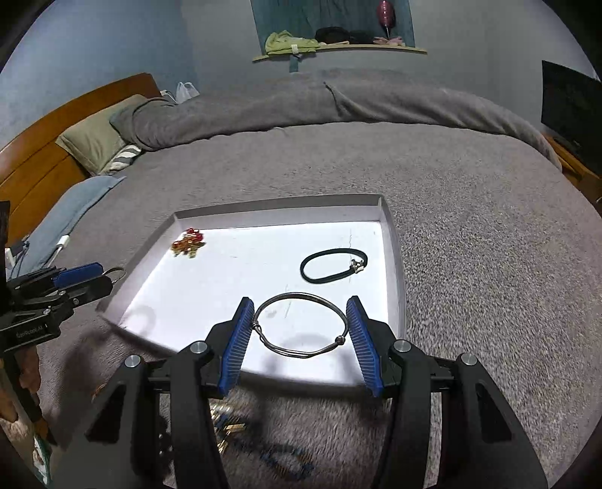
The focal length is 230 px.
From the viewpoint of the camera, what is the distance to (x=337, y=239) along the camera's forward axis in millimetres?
241

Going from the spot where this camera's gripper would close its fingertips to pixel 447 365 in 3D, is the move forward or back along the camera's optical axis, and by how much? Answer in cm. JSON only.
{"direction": "back", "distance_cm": 6.4}

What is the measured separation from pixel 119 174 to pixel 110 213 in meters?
0.46

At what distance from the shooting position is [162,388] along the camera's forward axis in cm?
6.0

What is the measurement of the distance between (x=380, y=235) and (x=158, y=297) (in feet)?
0.85

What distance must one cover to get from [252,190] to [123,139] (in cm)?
106.5

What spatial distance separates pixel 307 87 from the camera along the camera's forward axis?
644 millimetres

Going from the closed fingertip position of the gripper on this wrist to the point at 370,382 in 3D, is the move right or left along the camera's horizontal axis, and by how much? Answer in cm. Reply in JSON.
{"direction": "right", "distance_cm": 2.4}

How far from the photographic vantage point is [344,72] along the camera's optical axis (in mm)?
899

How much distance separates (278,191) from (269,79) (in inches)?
41.48

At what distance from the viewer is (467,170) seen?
309 mm

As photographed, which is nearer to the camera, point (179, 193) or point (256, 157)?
point (179, 193)

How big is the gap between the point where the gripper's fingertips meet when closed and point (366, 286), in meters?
0.08

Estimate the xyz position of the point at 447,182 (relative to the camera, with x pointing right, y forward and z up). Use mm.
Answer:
(227, 291, 97)

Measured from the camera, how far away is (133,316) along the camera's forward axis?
212 millimetres

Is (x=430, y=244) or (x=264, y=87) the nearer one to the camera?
(x=430, y=244)

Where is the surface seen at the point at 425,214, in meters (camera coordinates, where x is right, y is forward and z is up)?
(0.154, 0.248, 0.039)

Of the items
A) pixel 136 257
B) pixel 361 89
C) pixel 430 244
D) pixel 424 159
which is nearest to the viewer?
pixel 430 244

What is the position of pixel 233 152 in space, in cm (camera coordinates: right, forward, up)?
(-16.7, 54.9, 24.2)

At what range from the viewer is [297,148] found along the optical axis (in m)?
0.48

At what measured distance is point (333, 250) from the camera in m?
0.23

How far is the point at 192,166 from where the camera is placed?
1.788 ft

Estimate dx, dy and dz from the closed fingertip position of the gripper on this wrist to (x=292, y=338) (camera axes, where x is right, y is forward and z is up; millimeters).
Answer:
(-6, 40, -35)

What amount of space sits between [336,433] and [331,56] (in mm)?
2348

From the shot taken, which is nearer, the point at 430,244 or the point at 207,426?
the point at 207,426

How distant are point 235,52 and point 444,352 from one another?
2541mm

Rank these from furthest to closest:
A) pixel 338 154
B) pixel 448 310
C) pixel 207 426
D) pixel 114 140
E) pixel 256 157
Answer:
pixel 114 140 > pixel 256 157 > pixel 338 154 > pixel 448 310 > pixel 207 426
